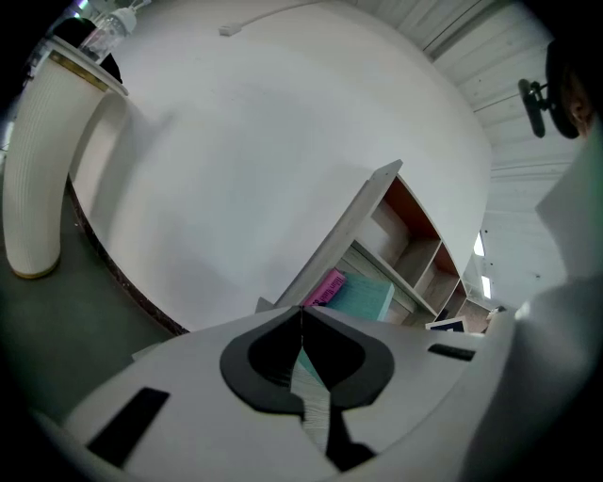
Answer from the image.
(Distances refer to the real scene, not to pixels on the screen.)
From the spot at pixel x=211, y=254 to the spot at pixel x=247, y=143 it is 37.4cm.
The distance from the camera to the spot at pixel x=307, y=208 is 43.7cm.
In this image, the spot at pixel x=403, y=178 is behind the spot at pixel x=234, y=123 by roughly 10.0cm.
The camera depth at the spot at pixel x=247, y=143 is 38.2cm.
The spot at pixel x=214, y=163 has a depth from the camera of 37.8cm.
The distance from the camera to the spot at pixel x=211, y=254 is 41.9cm.
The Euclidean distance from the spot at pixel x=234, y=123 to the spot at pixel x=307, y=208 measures 37.7cm.
